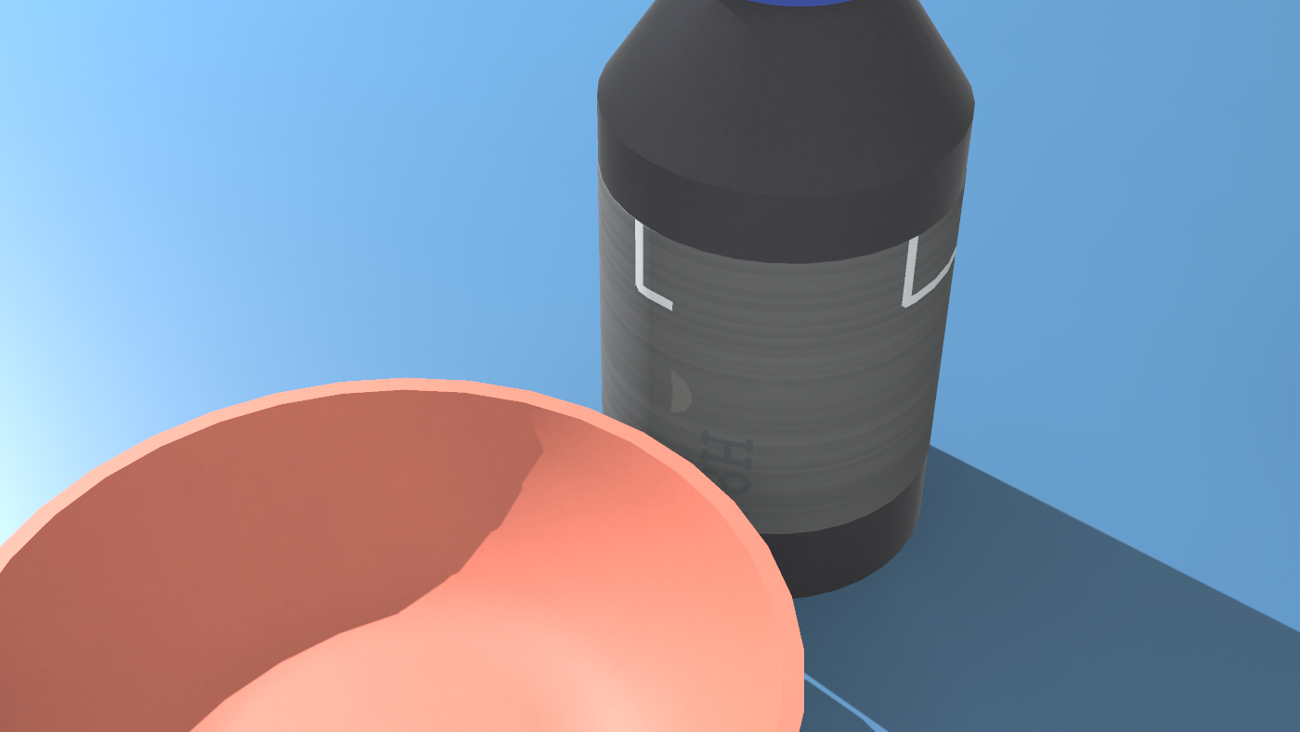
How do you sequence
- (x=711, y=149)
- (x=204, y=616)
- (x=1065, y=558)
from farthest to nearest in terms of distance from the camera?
1. (x=1065, y=558)
2. (x=204, y=616)
3. (x=711, y=149)

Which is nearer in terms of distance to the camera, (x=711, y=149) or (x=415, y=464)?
(x=711, y=149)

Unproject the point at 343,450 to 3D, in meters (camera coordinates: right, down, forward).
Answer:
(-0.049, 0.014, 0.287)

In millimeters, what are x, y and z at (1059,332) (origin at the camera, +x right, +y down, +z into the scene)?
(79, -7, 346)

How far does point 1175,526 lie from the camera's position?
11.99 inches

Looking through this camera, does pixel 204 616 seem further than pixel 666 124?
Yes

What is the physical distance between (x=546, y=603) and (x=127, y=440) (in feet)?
0.297

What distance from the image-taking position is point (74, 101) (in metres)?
0.412

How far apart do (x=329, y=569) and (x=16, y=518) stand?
6.1 centimetres

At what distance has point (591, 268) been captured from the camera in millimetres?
362

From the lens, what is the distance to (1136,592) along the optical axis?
292 mm

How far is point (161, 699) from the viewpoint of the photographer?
0.873ft

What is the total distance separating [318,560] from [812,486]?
0.260ft

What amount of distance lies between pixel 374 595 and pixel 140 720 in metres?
0.041

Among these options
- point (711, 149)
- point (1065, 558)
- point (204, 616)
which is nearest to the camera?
point (711, 149)

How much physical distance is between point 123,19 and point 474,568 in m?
0.222

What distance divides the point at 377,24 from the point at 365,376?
0.137m

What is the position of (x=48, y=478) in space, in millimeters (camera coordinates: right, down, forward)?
(-105, 20, 313)

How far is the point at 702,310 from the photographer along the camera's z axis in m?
0.257

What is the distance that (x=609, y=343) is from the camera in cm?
28.1

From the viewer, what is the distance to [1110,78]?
1.383 feet

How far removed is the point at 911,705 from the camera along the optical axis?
274 millimetres
